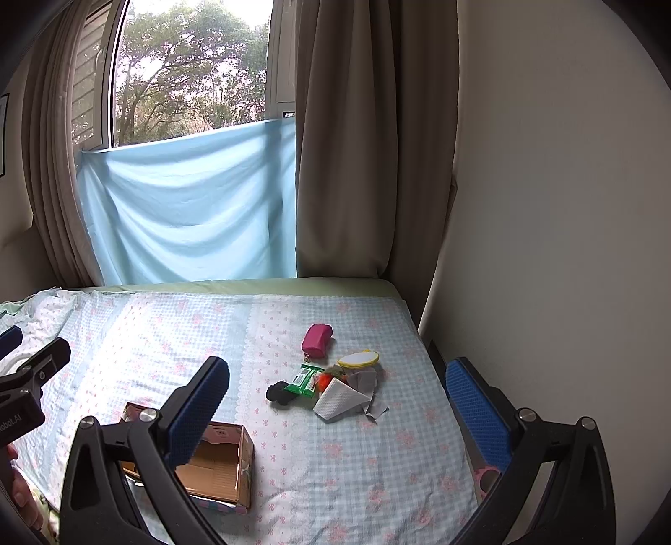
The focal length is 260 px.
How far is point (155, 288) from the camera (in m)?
0.930
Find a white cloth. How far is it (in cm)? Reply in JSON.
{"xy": [337, 401], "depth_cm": 56.1}
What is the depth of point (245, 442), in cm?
42.9
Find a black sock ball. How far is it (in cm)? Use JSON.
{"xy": [278, 393], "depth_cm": 58.0}
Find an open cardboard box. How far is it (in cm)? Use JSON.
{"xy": [218, 465], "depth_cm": 42.5}
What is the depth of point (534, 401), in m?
0.433
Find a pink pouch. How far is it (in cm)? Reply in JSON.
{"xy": [317, 341], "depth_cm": 71.2}
